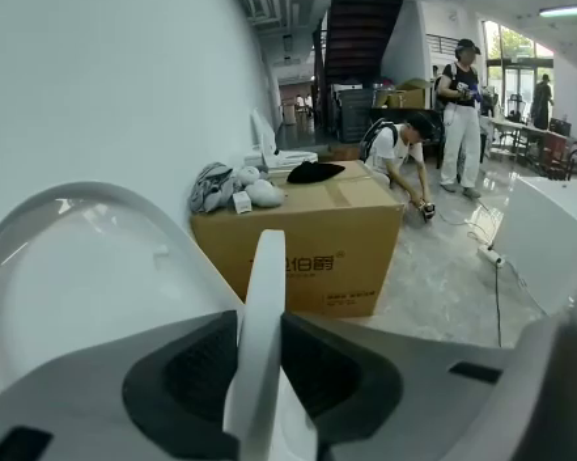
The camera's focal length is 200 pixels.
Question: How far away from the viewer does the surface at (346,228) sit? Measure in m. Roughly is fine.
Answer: Close to 0.7 meters.

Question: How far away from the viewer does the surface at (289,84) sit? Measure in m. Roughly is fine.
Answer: Close to 5.3 meters.

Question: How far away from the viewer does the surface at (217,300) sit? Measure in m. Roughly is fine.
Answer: Close to 0.4 meters.

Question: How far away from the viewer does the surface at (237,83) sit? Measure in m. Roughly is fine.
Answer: Close to 1.5 meters.

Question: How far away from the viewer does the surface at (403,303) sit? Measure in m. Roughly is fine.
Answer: Close to 1.1 meters.

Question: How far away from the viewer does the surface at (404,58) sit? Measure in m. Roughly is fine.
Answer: Close to 2.9 meters.

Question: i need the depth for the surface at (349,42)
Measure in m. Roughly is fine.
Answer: Somewhere near 3.1 meters.

